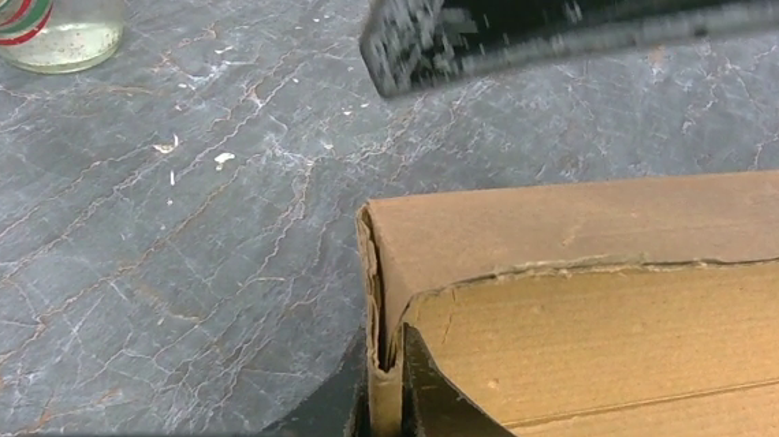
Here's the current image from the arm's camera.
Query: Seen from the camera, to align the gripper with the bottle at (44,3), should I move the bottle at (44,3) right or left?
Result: Right
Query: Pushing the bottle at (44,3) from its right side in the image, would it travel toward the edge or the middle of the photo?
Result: The edge
